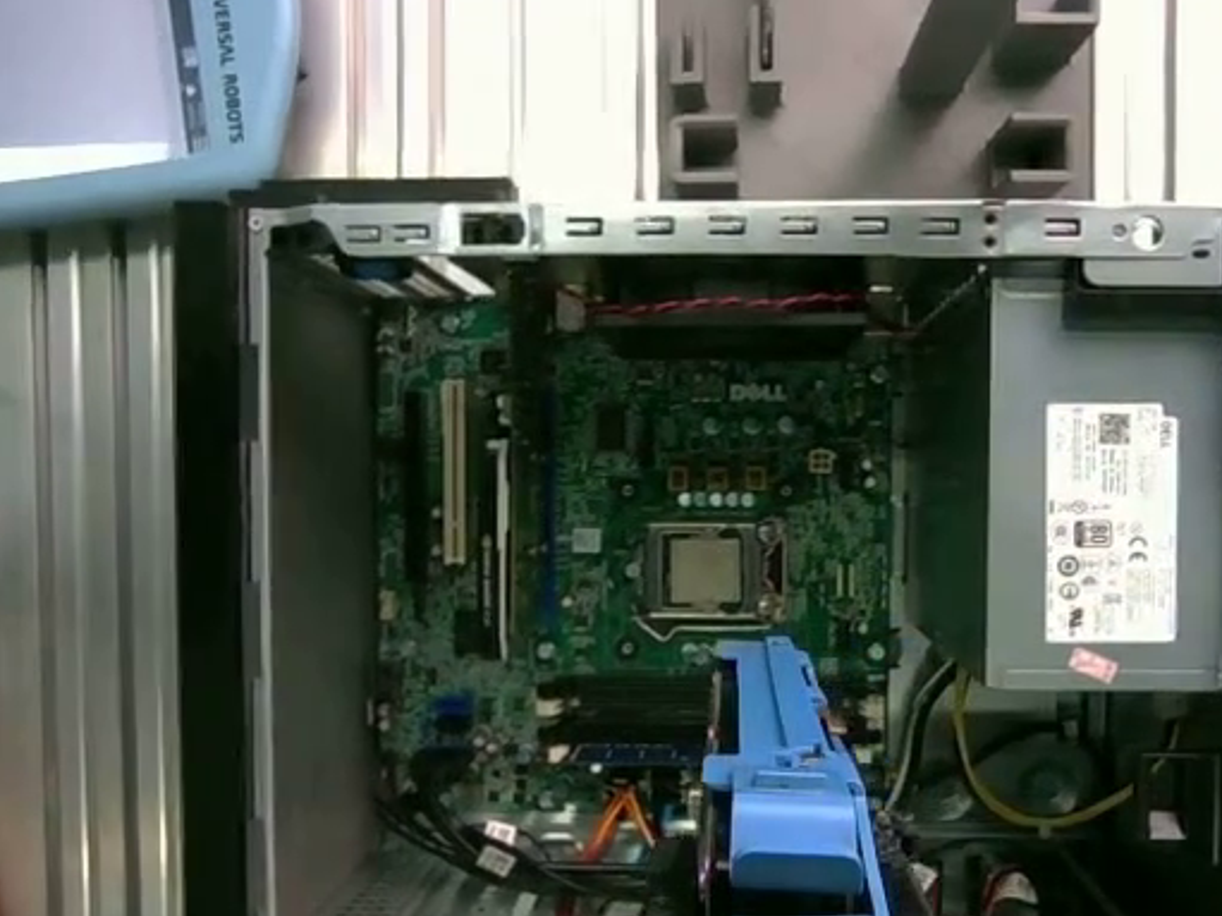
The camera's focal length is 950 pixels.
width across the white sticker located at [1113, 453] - 4 centimetres
